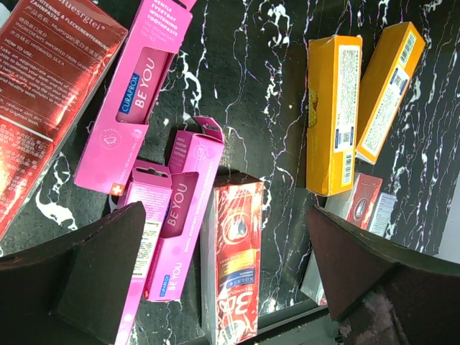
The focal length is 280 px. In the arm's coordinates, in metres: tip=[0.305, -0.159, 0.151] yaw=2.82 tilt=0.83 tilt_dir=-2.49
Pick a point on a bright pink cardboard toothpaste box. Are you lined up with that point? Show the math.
Bright pink cardboard toothpaste box: pixel (149, 183)
Spot straight below the gripper: (156, 171)
Error right in the image ≈ -0.011 m
Error up in the image ≈ -0.007 m
Image right, in the arm's axes = (cos(yaw), sin(yaw)) = (cos(2.82), sin(2.82)) = (-0.949, 0.316)
Image up, in the arm's axes = (-sin(yaw), cos(yaw)) = (-0.316, -0.949)
Move = error right × image right + error up × image up = -0.011 × (-0.949, 0.316) + (-0.007) × (-0.316, -0.949) = (0.013, 0.003) m
Target = tip + move = (0.305, -0.159) + (0.013, 0.003) = (0.318, -0.156) m
Length of the move = √(0.013² + 0.003²) = 0.013 m
Lined up (within 0.02 m)? 0.013 < 0.02, so yes
